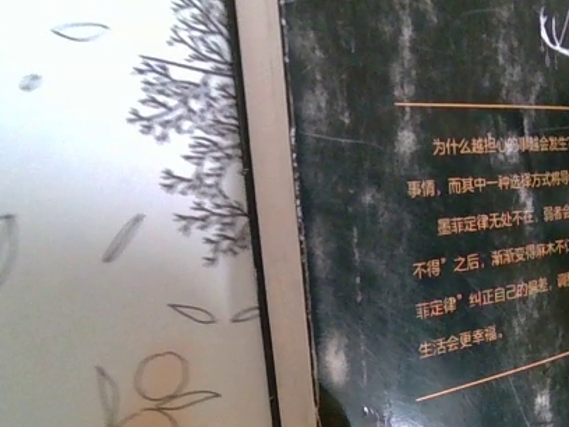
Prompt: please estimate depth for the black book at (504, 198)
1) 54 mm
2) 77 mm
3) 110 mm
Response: 3

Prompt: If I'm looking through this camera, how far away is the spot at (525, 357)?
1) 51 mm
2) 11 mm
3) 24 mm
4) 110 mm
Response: 4

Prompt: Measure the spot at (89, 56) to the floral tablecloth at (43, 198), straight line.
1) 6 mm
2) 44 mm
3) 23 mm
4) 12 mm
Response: 3

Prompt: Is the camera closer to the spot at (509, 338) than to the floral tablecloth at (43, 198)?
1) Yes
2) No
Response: 2

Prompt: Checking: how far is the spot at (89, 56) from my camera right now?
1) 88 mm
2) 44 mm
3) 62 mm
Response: 1

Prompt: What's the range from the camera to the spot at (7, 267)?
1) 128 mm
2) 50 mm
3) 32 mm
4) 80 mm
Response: 4

